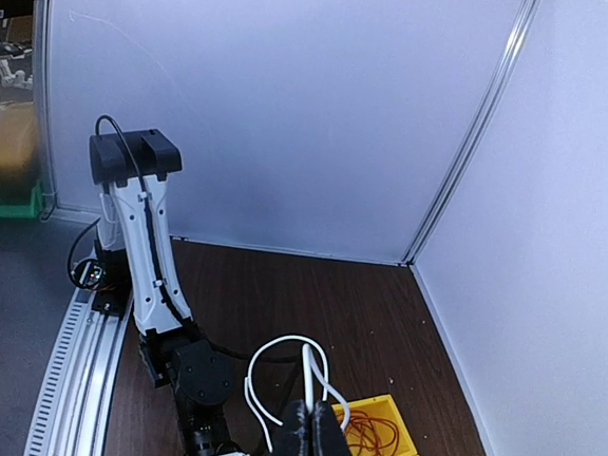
The z-distance from the camera to the surface at 117,205 is 0.340 metres.
The picture puts the surface at 507,224 at a depth of 0.693 metres.
The direct distance between the surface at 90,48 and the surface at 578,348 works out to 1.073 metres.
